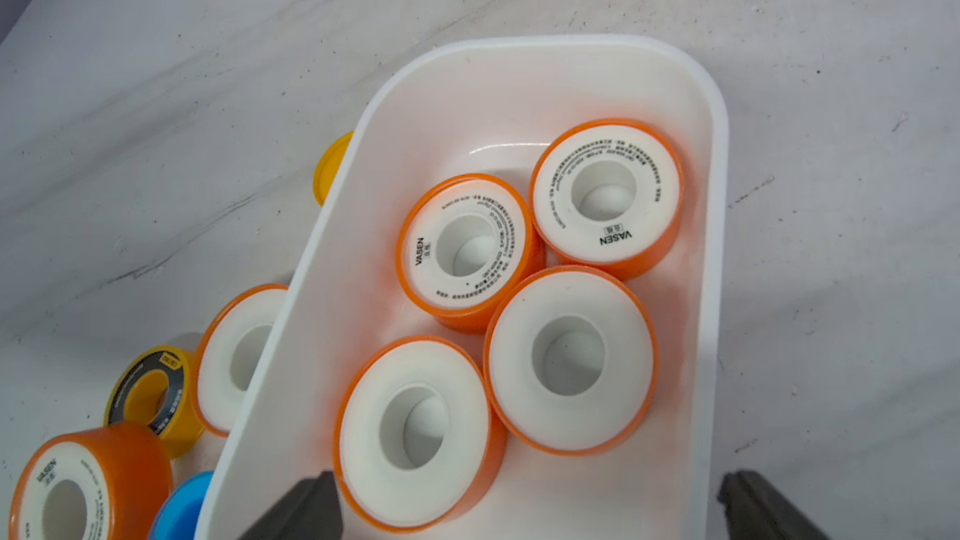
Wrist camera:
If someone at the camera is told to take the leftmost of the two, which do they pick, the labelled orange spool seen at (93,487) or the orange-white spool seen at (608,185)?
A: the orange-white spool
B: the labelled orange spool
B
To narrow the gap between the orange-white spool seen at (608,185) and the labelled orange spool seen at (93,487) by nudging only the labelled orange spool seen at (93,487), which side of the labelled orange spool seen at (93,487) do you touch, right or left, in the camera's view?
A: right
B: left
B
